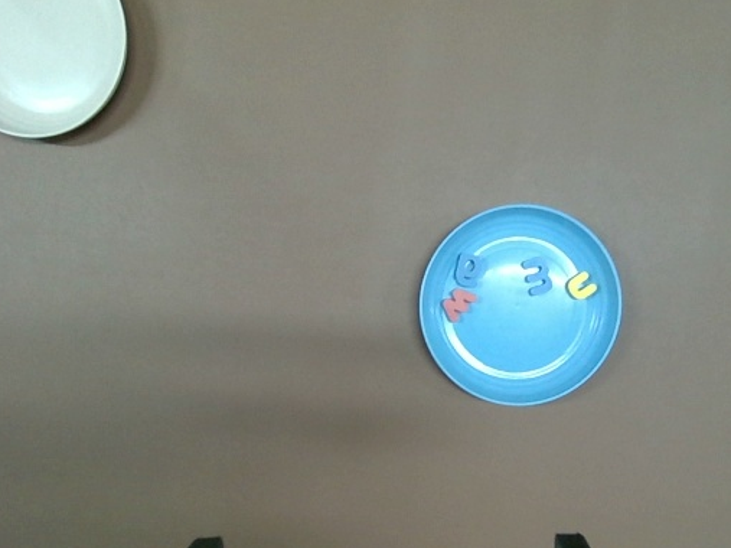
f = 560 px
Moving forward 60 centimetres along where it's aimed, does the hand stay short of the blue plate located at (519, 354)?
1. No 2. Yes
1.
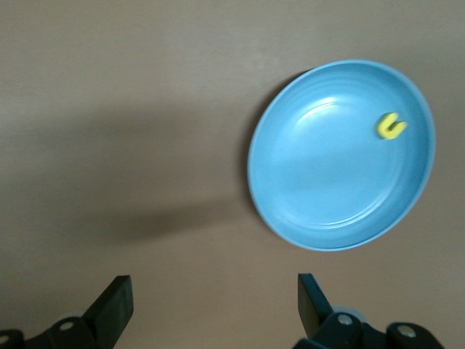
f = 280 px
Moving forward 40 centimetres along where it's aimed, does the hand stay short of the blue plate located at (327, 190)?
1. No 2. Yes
1.
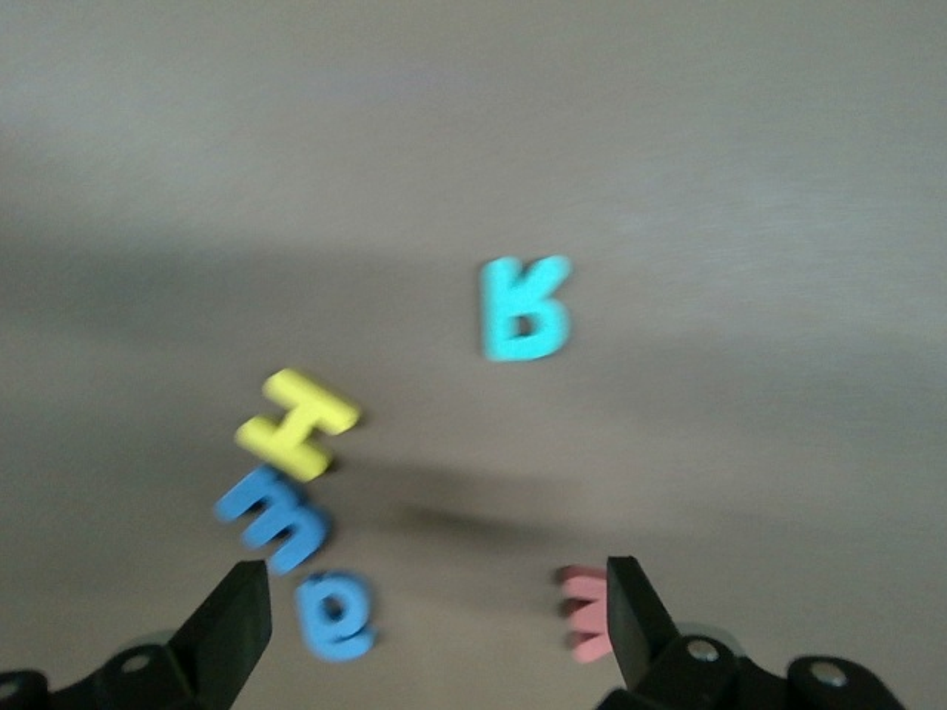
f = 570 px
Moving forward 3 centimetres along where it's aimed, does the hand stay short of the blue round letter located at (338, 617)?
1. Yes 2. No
1.
